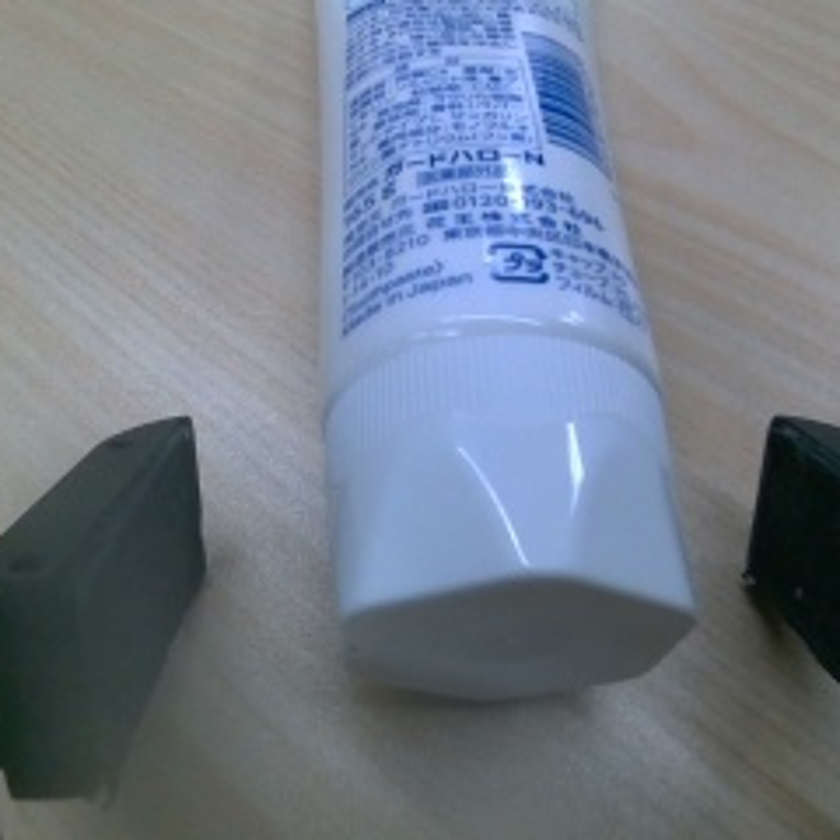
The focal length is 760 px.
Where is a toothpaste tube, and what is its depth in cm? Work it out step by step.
Location: (474, 229)
Edges: (324, 361), (644, 321)
Span in pixels = √((644 − 324)² + (361 − 321)²) = 322 px
True span ≈ 3.5 cm
Distance from the camera = focal length × true span / span in pixels = 760 × 3.5 / 322 = 8.3 cm
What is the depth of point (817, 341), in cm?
12.3
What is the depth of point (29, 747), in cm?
6.3
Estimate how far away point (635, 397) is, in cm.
7.7
